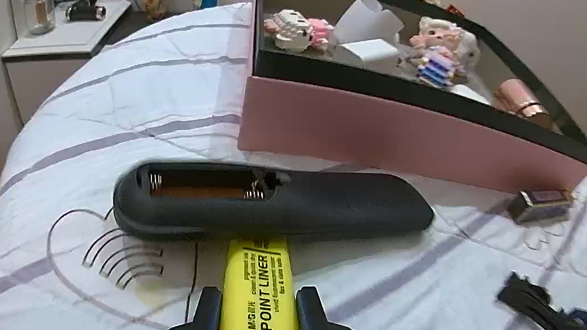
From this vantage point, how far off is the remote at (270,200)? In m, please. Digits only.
0.136

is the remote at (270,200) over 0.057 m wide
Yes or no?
no

